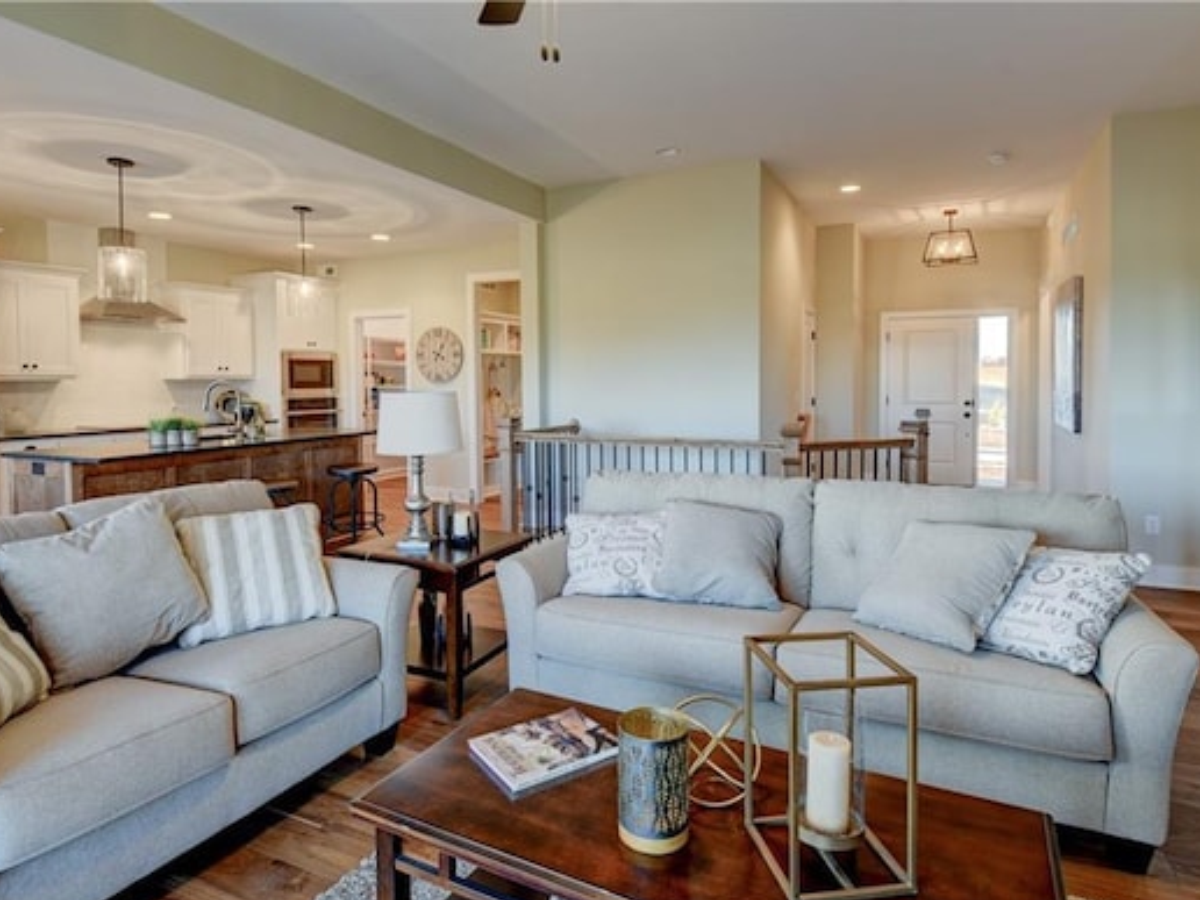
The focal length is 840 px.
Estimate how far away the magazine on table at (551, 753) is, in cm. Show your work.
Edges: (483, 772), (612, 731)
Actual span ≈ 28.3 cm
Span in the image = √((612 − 483)² + (772 − 731)²) = 135 px
Distance from the camera = focal length × actual span / span in the image = 840 × 28.3 / 135 = 176.1 cm
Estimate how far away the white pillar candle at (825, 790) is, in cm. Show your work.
Edges: (827, 730), (826, 835)
Actual span ≈ 17.1 cm
Span in the image = √((827 − 826)² + (835 − 730)²) = 105 px
Distance from the camera = focal length × actual span / span in the image = 840 × 17.1 / 105 = 136.8 cm
